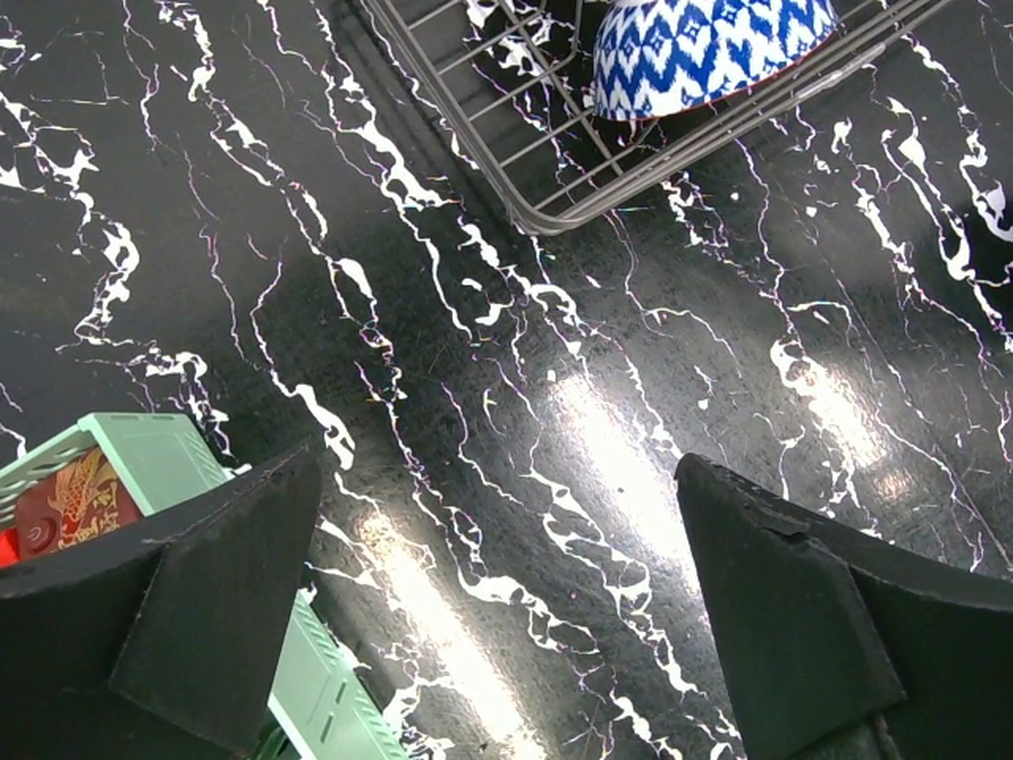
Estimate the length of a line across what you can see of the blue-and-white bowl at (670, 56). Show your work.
Physical span ~ 9.2 cm
Edge pixels: (594, 60), (796, 60)
Apparent span = 796 - 594 = 202 px
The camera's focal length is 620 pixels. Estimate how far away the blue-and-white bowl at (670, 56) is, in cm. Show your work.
Distance = focal length * physical span / apparent span = 620 * 9.2 / 202 = 28.2 cm
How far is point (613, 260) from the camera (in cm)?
35.7
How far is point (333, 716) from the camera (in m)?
0.278
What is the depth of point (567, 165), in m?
0.358
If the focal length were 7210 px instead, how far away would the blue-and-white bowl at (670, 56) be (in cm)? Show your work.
Distance = focal length * physical span / apparent span = 7210 * 9.2 / 202 = 328.4 cm
